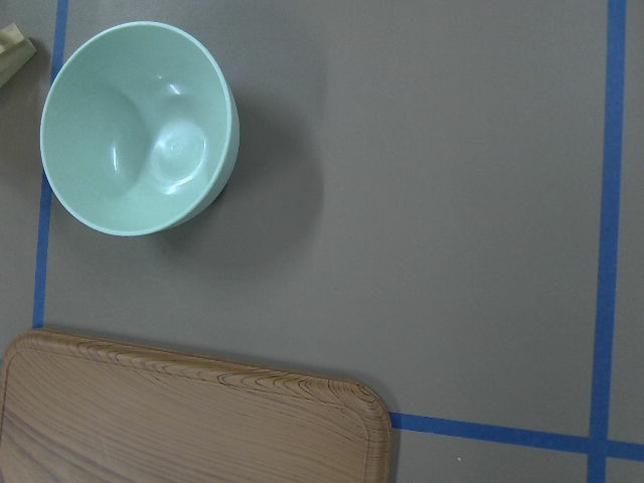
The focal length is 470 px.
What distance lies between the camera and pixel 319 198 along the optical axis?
0.319 metres

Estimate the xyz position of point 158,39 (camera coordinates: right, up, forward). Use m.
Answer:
(-0.104, 0.130, 0.298)

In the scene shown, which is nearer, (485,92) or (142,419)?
(485,92)

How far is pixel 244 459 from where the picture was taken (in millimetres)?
309

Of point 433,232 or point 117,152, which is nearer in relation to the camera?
point 433,232

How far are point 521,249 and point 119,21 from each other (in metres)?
0.339

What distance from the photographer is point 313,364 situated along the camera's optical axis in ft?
1.029

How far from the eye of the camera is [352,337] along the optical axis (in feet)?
1.014

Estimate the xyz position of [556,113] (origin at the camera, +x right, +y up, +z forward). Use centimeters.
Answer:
(14.5, 8.1, 28.8)

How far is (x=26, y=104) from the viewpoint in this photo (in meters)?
0.377

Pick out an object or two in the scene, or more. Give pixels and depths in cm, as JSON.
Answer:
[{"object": "pale green bowl", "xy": [136, 130], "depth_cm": 34.4}]

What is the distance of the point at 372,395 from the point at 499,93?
0.209m

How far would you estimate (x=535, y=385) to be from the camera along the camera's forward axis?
28.4cm

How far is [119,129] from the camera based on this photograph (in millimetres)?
340

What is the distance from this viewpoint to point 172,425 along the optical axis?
1.056ft

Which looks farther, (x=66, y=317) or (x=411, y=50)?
(x=66, y=317)

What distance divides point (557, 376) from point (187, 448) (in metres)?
0.244

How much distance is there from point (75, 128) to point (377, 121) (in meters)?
0.206
